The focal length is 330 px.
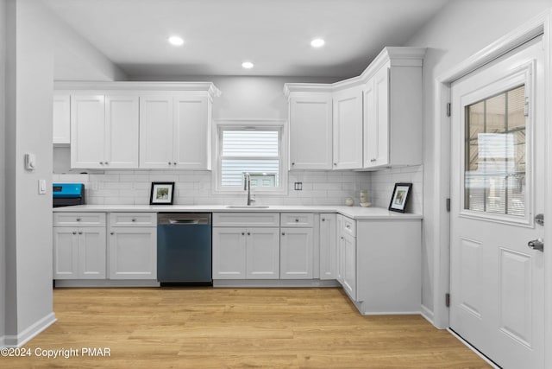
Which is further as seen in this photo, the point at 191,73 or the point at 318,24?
the point at 191,73

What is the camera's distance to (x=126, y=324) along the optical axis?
274cm

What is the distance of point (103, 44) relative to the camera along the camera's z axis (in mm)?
3471

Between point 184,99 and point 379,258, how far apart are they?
2.84 metres

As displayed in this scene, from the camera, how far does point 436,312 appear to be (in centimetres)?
268

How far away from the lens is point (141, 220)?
12.1 feet

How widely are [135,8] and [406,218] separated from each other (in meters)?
2.94

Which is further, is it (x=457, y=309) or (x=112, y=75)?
(x=112, y=75)

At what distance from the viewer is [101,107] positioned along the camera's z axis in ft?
13.0

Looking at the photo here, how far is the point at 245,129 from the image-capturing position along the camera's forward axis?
4430mm

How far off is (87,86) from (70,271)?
7.07 feet

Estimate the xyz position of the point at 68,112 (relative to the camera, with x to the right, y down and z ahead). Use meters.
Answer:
(-2.50, -0.86, 3.96)

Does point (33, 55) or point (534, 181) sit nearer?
point (534, 181)

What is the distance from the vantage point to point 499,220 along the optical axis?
2074 mm

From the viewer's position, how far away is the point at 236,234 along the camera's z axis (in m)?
3.71

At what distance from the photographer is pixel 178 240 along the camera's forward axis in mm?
3668

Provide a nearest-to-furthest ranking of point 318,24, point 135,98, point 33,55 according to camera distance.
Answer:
point 33,55, point 318,24, point 135,98

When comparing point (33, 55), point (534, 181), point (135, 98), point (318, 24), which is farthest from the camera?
point (135, 98)

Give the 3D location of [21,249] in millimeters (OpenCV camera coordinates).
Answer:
(-1828, 466, 2369)

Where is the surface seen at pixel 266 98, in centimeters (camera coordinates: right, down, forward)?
(-12, -114, 440)

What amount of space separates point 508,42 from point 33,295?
3.64 metres

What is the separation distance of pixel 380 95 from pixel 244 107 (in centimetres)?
188

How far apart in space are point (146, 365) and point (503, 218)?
2436 mm
